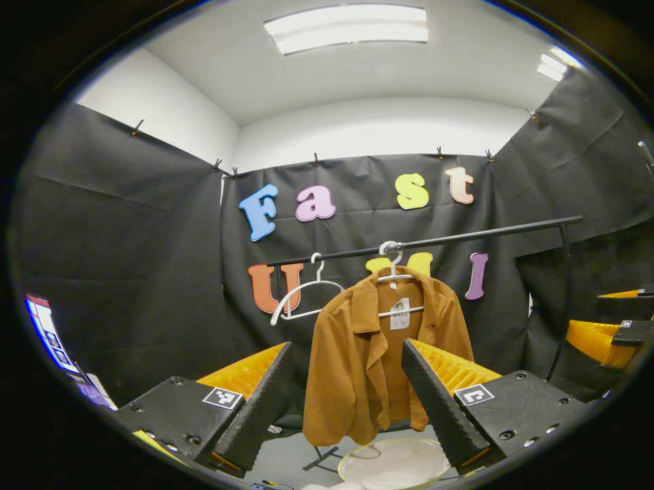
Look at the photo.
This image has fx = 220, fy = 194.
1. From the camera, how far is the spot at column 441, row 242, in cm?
About 40.0 centimetres from the camera.
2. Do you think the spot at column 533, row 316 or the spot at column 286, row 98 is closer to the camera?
The spot at column 533, row 316 is nearer the lens.
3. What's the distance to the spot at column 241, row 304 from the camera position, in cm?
About 107.7 centimetres.
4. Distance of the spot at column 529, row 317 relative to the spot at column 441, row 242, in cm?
It's about 98.2 centimetres.
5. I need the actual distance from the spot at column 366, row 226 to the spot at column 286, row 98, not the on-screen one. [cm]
Best guess: 175.4 centimetres.
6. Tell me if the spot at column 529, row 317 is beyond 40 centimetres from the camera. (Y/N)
Y
